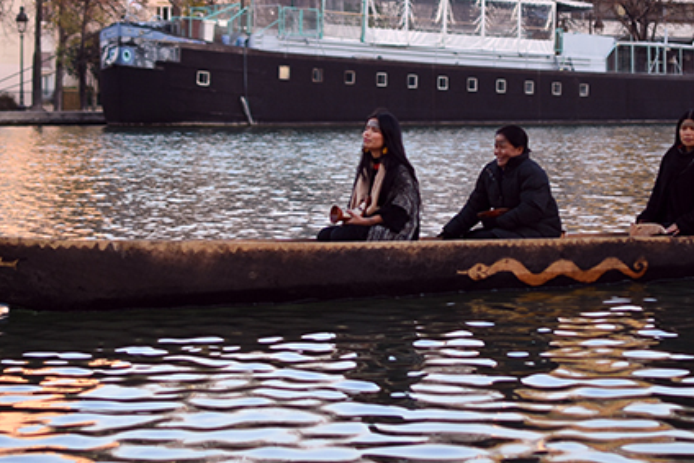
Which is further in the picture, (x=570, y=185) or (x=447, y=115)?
(x=447, y=115)

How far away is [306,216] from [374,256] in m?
7.48

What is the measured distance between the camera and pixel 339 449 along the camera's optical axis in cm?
810

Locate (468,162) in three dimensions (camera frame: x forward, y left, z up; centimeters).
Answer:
(3190, -231, 131)

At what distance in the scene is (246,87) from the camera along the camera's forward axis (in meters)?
51.7

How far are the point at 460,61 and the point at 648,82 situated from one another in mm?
8624

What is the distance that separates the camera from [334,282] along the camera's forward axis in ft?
40.9

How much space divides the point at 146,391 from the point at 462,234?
14.9 ft

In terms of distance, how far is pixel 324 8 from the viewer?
53.6 m

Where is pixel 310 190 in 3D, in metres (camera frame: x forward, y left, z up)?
(24.18, 0.53, 0.59)

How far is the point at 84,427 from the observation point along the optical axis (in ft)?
28.3

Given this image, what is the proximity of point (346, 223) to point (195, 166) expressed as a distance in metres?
17.6

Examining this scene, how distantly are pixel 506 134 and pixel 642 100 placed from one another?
4884 cm

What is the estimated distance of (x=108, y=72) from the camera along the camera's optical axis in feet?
166

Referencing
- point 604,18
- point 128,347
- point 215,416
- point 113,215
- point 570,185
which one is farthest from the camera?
point 604,18

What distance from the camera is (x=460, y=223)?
530 inches

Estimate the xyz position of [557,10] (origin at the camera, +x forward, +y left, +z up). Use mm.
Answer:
(59954, -7544, 7920)

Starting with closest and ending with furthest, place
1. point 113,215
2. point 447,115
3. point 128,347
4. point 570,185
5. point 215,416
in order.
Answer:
1. point 215,416
2. point 128,347
3. point 113,215
4. point 570,185
5. point 447,115

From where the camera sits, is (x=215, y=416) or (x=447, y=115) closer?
(x=215, y=416)

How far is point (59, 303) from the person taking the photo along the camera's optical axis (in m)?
11.9

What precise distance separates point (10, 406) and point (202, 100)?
1663 inches

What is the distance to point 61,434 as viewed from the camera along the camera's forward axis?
847 centimetres

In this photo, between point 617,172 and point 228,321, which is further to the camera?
point 617,172
